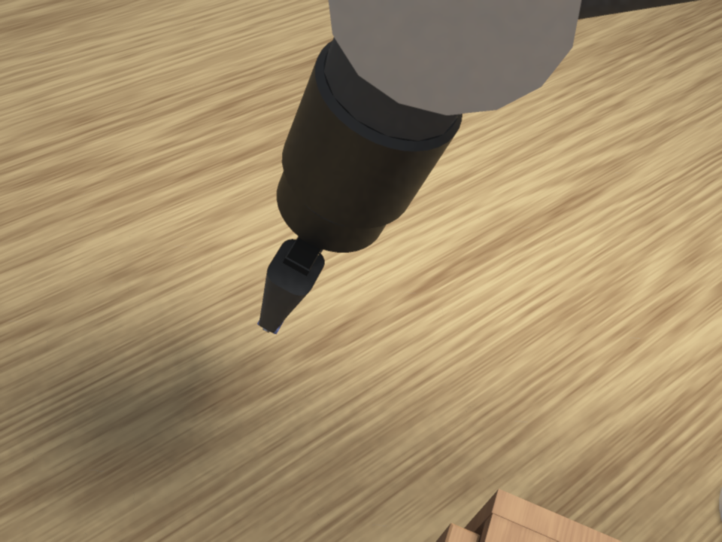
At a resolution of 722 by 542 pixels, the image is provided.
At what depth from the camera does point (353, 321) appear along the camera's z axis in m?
0.652

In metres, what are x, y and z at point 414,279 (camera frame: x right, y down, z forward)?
(0.051, 0.008, 0.688)

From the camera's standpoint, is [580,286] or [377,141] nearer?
[377,141]

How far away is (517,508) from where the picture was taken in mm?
275

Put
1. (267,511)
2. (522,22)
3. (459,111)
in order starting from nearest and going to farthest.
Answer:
(522,22) → (459,111) → (267,511)

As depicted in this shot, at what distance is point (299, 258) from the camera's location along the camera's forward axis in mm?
366

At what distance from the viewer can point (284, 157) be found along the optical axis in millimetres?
348

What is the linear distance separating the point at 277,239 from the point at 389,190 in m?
0.380

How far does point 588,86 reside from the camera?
893 mm

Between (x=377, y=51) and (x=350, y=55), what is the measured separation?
0.033 ft

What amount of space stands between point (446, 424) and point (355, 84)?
384mm

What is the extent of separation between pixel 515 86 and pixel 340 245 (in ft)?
0.463

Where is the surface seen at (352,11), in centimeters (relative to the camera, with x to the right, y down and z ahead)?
(-0.3, -8.6, 24.0)

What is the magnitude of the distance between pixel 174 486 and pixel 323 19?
594mm

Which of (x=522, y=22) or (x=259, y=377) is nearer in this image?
(x=522, y=22)

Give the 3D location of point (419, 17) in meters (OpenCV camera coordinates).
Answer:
(0.019, -0.083, 0.237)

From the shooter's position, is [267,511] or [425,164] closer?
[425,164]

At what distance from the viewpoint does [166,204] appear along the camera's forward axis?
2.293 feet

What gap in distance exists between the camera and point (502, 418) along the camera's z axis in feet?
2.026

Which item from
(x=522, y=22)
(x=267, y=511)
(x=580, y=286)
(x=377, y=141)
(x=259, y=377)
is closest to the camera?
(x=522, y=22)

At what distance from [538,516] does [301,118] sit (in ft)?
0.631

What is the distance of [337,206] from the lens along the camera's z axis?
1.098 feet

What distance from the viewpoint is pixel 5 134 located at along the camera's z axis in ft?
2.366
